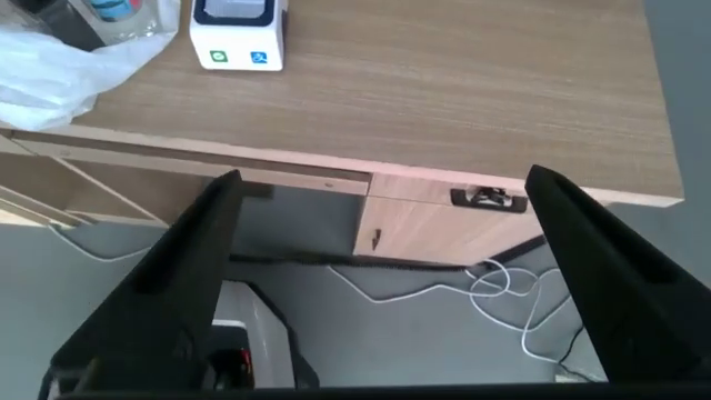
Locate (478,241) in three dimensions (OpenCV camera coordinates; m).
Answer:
(0.287, 0.099, 0.840)

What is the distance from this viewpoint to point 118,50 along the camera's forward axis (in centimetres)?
37.3

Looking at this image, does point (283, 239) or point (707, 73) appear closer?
point (283, 239)

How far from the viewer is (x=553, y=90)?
18.70 inches

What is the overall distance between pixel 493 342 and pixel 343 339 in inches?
19.33

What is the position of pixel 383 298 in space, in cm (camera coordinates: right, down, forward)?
(9.5, 32.2, 117.7)

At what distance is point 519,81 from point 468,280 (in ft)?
2.89

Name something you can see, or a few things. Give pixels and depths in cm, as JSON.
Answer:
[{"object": "scanner", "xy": [237, 31], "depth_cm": 39.1}]

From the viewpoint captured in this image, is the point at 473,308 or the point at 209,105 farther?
the point at 473,308

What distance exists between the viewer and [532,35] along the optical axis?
1.637 feet

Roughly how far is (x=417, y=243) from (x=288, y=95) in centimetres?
56.8

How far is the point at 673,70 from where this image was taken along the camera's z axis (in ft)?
4.81

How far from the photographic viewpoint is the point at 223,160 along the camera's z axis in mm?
502

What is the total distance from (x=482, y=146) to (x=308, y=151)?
211 mm

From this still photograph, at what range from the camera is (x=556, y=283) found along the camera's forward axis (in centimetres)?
124.1

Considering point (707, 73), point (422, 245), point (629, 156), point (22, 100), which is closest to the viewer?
point (22, 100)

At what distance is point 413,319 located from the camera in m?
1.17

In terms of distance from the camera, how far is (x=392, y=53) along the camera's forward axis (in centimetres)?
46.7
